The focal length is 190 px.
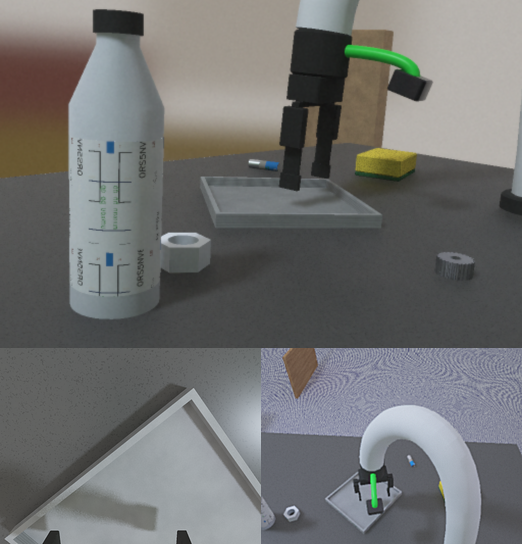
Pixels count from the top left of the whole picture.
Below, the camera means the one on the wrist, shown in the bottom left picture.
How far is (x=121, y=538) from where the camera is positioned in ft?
0.545

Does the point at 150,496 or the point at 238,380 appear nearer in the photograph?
the point at 238,380

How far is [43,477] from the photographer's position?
0.152 meters

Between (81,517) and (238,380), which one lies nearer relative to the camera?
(238,380)

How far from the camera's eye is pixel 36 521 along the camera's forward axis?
0.161 metres

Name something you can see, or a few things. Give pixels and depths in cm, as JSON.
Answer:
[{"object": "tray", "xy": [157, 488], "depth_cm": 15.1}]

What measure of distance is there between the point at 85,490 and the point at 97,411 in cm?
6.4

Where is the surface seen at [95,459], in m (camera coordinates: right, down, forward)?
(-0.028, 0.010, 0.147)

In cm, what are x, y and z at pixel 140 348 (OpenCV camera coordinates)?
(0.7, -6.4, 12.3)

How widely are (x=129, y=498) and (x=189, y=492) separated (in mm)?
49

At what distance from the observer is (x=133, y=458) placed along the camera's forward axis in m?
0.143

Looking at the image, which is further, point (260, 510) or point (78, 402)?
point (260, 510)

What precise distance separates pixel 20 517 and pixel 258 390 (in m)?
0.214

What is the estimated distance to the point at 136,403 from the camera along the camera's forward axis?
0.134 m

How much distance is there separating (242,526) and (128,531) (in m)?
0.099

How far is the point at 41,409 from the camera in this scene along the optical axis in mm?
136

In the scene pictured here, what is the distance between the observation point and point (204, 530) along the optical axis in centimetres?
16.3

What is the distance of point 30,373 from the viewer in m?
0.128
